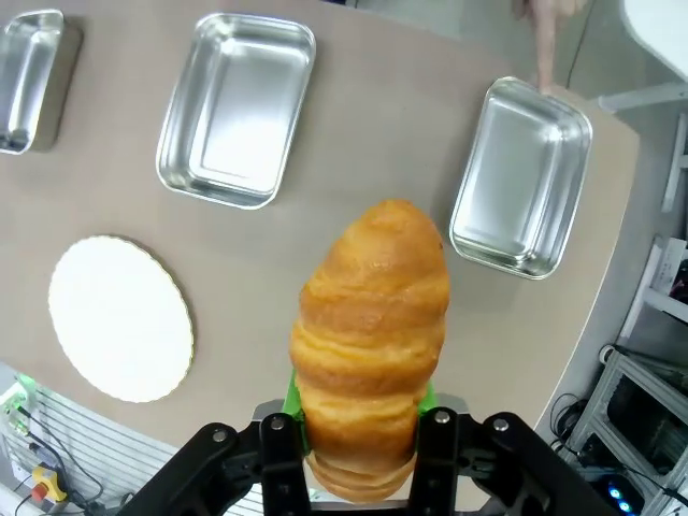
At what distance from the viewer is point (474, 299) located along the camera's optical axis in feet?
1.392

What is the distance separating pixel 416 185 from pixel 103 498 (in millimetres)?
972

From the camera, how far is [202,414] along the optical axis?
46.2 cm

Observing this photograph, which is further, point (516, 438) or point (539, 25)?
point (539, 25)

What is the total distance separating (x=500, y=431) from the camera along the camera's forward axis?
0.318 feet

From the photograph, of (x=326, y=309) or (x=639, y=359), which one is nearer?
(x=326, y=309)

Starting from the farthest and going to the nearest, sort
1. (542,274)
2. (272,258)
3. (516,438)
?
(272,258) → (542,274) → (516,438)

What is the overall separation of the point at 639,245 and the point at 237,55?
5.235ft

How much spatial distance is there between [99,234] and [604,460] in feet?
5.700

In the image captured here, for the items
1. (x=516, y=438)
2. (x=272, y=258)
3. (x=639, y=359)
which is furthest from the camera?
(x=639, y=359)

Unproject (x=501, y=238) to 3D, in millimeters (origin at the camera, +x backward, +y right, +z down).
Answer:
(-408, 174, -31)

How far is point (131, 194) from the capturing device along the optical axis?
402 millimetres

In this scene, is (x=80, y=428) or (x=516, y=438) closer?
(x=516, y=438)

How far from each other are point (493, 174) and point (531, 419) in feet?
1.076

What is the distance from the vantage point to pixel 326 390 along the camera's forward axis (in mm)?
107

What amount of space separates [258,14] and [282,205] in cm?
22.0

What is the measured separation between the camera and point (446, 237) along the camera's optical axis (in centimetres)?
40.9

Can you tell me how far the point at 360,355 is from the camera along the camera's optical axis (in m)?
0.105

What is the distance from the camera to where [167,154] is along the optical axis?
1.140 feet

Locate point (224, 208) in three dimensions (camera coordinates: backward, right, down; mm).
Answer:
(-405, -131, -63)

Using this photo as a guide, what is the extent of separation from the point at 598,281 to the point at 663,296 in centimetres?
120.8

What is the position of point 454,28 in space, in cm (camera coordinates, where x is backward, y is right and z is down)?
(-113.2, 37.7, -81.8)

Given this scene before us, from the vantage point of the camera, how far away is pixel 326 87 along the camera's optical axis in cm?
37.7
